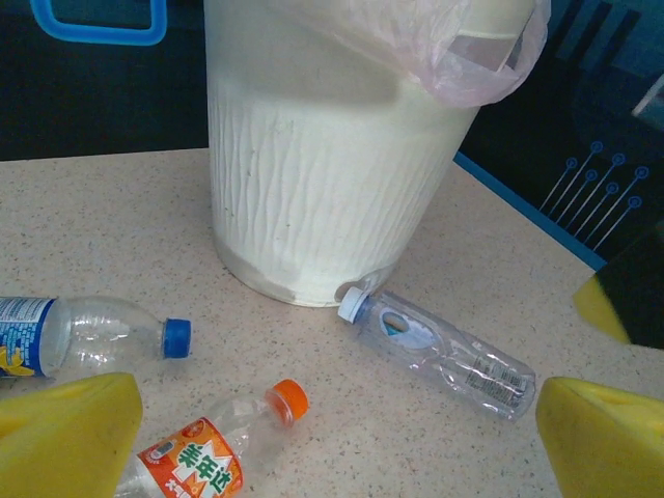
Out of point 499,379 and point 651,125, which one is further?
point 651,125

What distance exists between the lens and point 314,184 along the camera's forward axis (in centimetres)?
30.9

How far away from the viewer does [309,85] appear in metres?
0.259

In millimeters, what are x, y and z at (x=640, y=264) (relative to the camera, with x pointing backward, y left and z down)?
(-175, -135, 7)

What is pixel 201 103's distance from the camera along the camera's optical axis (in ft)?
1.845

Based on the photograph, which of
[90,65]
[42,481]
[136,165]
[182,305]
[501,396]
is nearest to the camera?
[42,481]

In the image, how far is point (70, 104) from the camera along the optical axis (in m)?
0.482

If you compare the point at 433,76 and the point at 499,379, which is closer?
the point at 433,76

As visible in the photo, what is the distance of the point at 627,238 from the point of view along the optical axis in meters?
0.599

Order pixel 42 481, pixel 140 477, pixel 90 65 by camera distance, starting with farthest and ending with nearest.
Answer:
pixel 90 65, pixel 140 477, pixel 42 481

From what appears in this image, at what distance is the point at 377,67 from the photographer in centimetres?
24.3

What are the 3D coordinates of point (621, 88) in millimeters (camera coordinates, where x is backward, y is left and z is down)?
(-572, -415, -229)

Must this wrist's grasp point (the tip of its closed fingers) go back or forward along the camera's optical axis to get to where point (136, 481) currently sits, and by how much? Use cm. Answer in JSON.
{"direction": "forward", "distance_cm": 13.3}

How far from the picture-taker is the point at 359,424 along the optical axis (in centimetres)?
33.0

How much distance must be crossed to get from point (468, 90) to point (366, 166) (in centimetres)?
8.8

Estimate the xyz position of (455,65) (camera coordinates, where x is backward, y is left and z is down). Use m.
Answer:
(-0.228, -0.071, -0.104)

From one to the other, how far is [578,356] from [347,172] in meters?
0.348

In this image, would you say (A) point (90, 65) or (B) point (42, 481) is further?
(A) point (90, 65)

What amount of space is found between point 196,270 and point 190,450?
216 millimetres

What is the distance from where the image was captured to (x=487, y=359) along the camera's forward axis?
13.51 inches

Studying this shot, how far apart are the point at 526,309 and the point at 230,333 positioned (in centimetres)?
34.8

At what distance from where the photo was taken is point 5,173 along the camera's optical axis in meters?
0.468

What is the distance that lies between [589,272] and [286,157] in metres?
0.504

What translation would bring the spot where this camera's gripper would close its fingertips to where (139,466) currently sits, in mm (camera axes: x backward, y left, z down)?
(-134, 110, 89)

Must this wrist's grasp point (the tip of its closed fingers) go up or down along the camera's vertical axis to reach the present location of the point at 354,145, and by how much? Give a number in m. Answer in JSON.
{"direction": "up", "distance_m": 0.107}

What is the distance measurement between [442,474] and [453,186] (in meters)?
0.489

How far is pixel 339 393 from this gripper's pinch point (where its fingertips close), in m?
0.271
